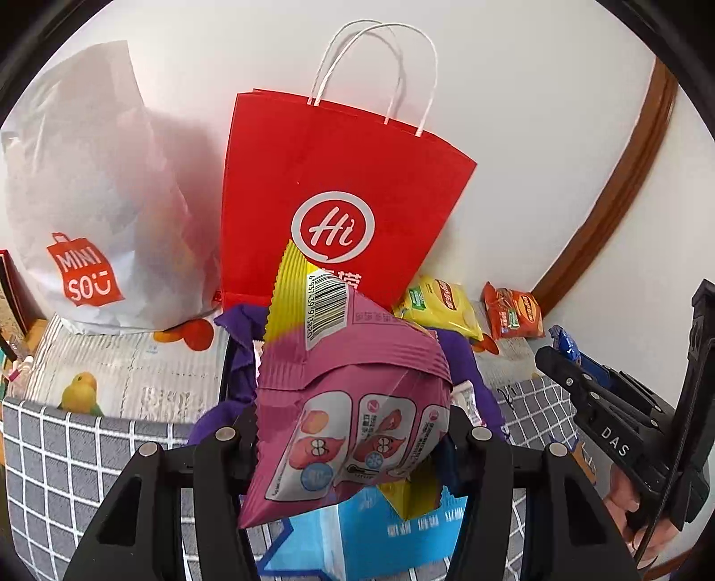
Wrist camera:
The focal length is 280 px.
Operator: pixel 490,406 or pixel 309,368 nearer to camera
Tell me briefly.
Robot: Should be pixel 309,368.
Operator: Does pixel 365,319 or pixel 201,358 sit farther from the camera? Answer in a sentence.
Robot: Pixel 201,358 lies farther out.
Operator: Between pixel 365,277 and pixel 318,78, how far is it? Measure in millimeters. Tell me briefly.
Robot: Somewhere around 243mm.
